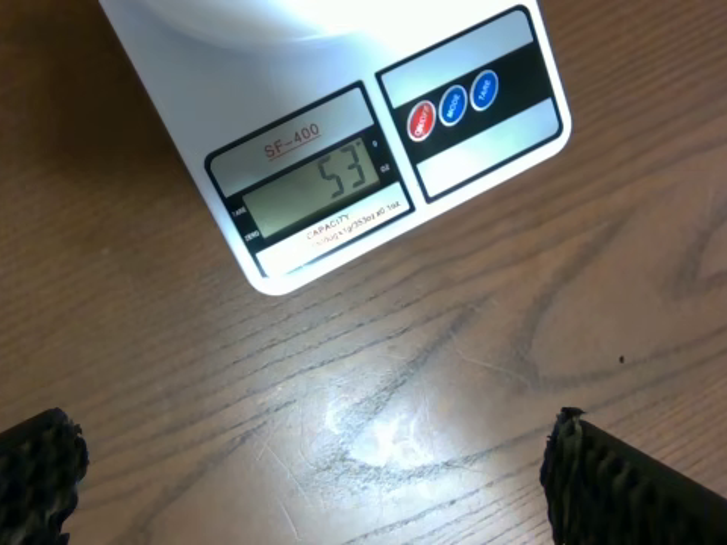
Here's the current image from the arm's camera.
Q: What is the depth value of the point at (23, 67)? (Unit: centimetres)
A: 17.8 cm
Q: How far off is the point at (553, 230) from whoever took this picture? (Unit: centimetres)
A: 23.6 cm
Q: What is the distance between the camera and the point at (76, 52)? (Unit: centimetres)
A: 18.2 cm
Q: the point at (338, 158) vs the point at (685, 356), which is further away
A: the point at (685, 356)
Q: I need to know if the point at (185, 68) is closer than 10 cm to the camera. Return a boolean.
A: false
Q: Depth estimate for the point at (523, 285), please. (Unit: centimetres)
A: 23.6 cm
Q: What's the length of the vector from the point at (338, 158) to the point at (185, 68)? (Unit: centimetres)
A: 6.4 cm
